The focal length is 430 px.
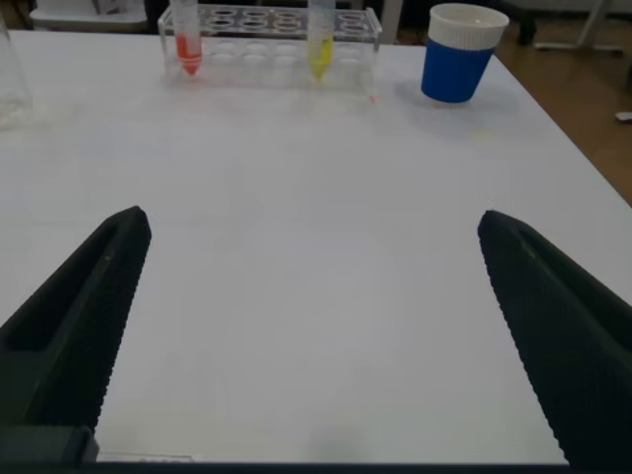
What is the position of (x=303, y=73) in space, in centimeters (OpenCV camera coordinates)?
(-1.6, -19.5, 50.9)

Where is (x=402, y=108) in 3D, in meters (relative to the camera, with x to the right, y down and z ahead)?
(0.096, -0.144, 0.490)

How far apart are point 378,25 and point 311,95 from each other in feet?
0.34

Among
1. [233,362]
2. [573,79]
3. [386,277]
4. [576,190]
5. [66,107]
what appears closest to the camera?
[233,362]

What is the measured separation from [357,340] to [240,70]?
1.219 ft

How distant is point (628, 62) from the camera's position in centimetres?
271.0

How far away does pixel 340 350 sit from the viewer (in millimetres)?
254

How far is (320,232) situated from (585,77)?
9.143 ft

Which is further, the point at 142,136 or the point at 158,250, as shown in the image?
the point at 142,136

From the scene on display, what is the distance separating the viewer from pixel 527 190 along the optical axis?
389 mm

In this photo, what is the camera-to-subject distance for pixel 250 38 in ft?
1.63

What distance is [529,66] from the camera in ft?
8.45

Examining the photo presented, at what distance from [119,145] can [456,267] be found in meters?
0.32

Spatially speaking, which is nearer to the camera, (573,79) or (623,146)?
(623,146)

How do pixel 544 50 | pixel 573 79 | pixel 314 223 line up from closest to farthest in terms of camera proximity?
1. pixel 314 223
2. pixel 573 79
3. pixel 544 50

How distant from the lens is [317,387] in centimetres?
23.6

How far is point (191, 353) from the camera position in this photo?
243 mm

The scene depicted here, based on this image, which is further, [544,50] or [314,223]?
[544,50]

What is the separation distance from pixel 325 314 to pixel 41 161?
297mm

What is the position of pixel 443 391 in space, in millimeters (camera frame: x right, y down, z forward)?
(70, 86, 241)

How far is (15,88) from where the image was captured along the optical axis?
0.40 m

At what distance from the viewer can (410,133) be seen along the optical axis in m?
0.45

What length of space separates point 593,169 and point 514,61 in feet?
8.41
